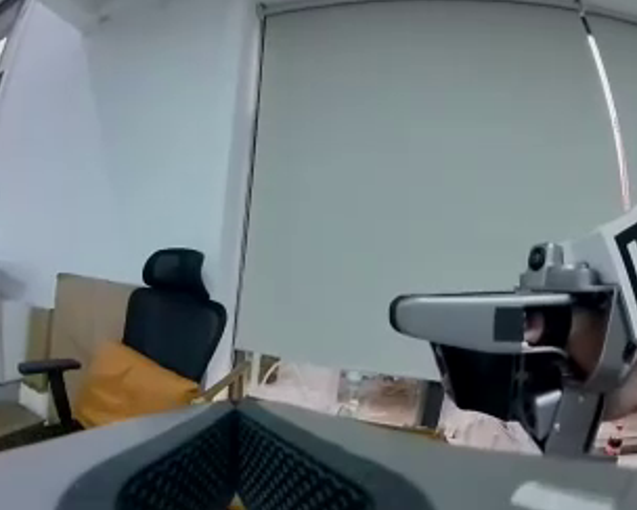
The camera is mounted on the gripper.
What margin of depth does the spot at pixel (464,248) have over the spot at pixel (208,322)? Tell me briefly.
Answer:
Just about 0.24m.
What is the distance between the camera and the spot at pixel (118,275)? Answer in a sentence.
Answer:
It's 1.31m away.
What is the depth value of the spot at pixel (485,110)? Tell me briefly.
Answer:
Looks like 1.34m.
is the spot at pixel (244,160) closer than 3m to the camera
Yes or no?
Answer:
yes
What depth does the camera see the spot at pixel (327,359) at? Answer in a sentence.
Answer:
That's 1.37m.
From the camera, how far is the spot at pixel (441,89)? Tell me briefly.
Answer:
About 1.37m from the camera.
